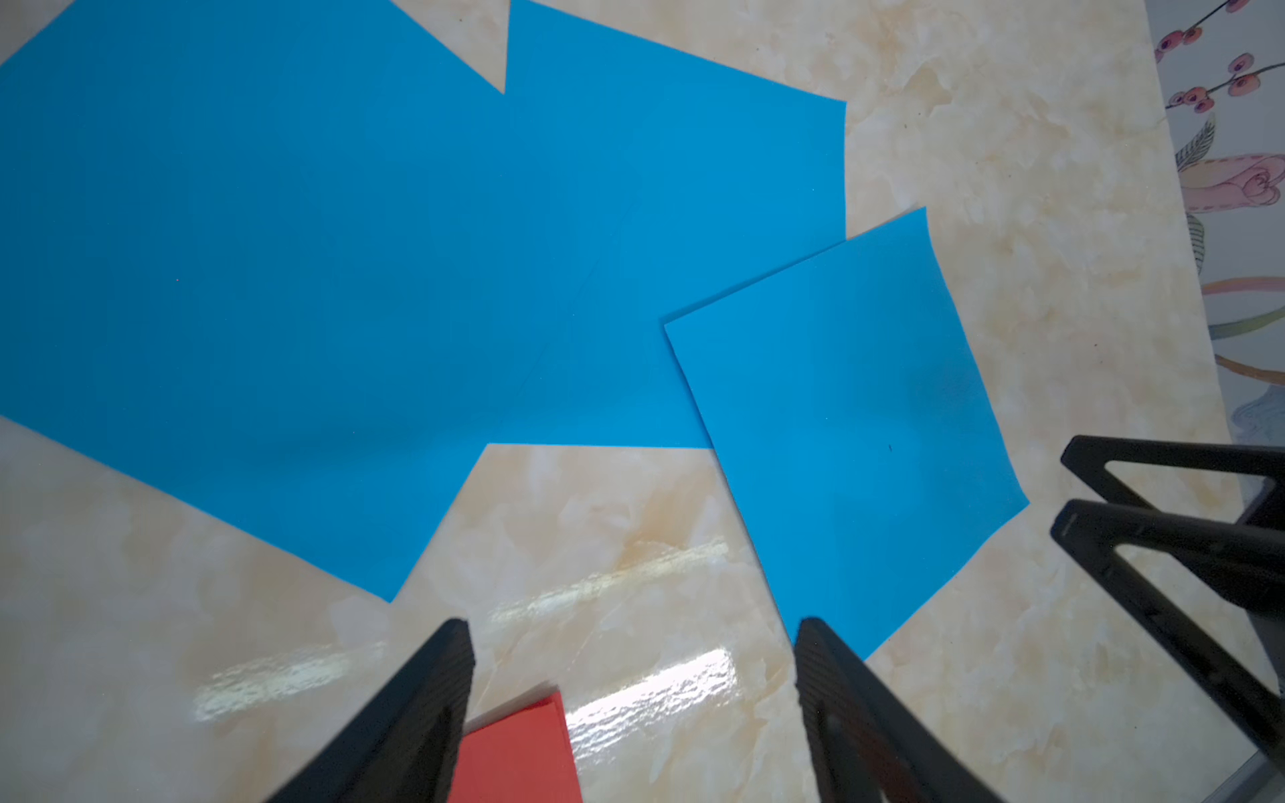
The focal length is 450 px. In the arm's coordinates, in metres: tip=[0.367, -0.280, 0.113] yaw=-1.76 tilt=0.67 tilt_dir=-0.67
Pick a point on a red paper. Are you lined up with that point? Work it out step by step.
Red paper: pixel (515, 762)
Where the gripper would land if it went straight down: (556, 546)
Error right in the picture ~ -0.014 m
Error up in the picture ~ -0.077 m
Picture right, in the arm's axes = (cos(yaw), sin(yaw)) = (cos(-1.76), sin(-1.76)) = (-0.188, -0.982)
Picture up, in the arm's axes = (-sin(yaw), cos(yaw)) = (0.982, -0.188)
Move = error right * picture right + error up * picture up = -0.014 * (-0.188, -0.982) + (-0.077) * (0.982, -0.188) = (-0.073, 0.028) m
New position = tip + move = (0.367, -0.280) + (-0.073, 0.028) = (0.294, -0.252) m
Distance to move = sqrt((-0.073)**2 + 0.028**2) = 0.078 m
Lined up (within 0.02 m)? 0.078 >= 0.02, so no
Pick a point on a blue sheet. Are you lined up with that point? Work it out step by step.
Blue sheet: pixel (305, 238)
Where the gripper would land if it went straight down: (556, 546)
Error right in the picture ~ -0.097 m
Error up in the picture ~ 0.113 m
Picture right, in the arm's axes = (cos(yaw), sin(yaw)) = (cos(-1.76), sin(-1.76)) = (-0.188, -0.982)
Picture up, in the arm's axes = (-sin(yaw), cos(yaw)) = (0.982, -0.188)
Move = error right * picture right + error up * picture up = -0.097 * (-0.188, -0.982) + 0.113 * (0.982, -0.188) = (0.129, 0.074) m
New position = tip + move = (0.367, -0.280) + (0.129, 0.074) = (0.496, -0.206) m
Distance to move = sqrt(0.129**2 + 0.074**2) = 0.149 m
Lined up (within 0.02 m)? 0.149 >= 0.02, so no
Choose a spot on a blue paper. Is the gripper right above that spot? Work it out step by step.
Blue paper: pixel (832, 375)
Where the gripper would land if it went straight down: (556, 546)
Error right in the picture ~ 0.148 m
Error up in the picture ~ 0.075 m
Picture right, in the arm's axes = (cos(yaw), sin(yaw)) = (cos(-1.76), sin(-1.76)) = (-0.188, -0.982)
Picture up, in the arm's axes = (-sin(yaw), cos(yaw)) = (0.982, -0.188)
Move = error right * picture right + error up * picture up = 0.148 * (-0.188, -0.982) + 0.075 * (0.982, -0.188) = (0.046, -0.159) m
New position = tip + move = (0.367, -0.280) + (0.046, -0.159) = (0.413, -0.439) m
Distance to move = sqrt(0.046**2 + (-0.159)**2) = 0.166 m
Lined up (within 0.02 m)? 0.166 >= 0.02, so no
